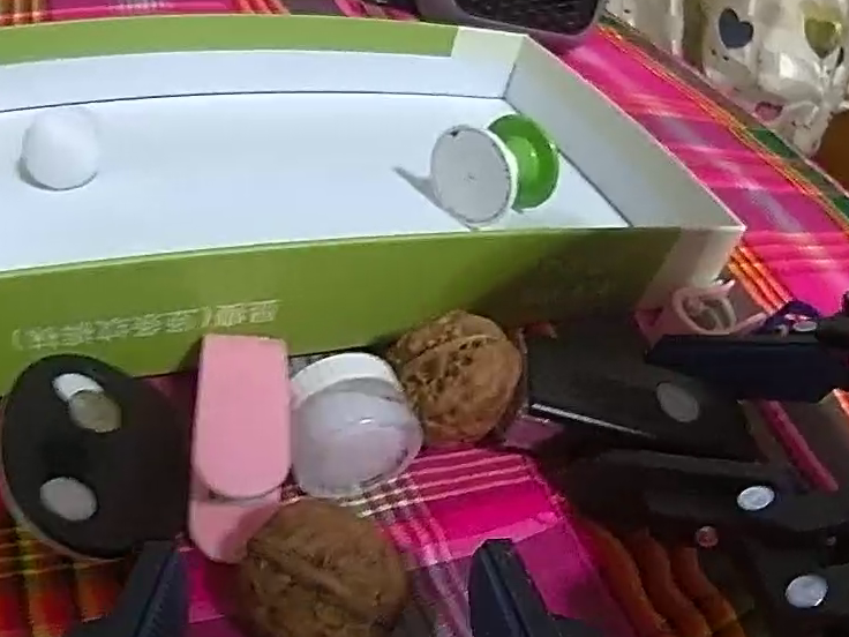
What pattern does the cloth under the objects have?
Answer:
A plaid pattern
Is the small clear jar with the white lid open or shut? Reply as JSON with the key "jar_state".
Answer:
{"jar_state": "shut"}
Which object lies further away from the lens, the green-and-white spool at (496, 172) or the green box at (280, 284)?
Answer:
My answer is the green-and-white spool.
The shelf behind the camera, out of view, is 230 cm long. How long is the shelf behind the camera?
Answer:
The shelf behind the camera is 230 cm long.
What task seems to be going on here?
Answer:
A gripper seems to be picking up or sorting small objects on a table beside a shallow box.
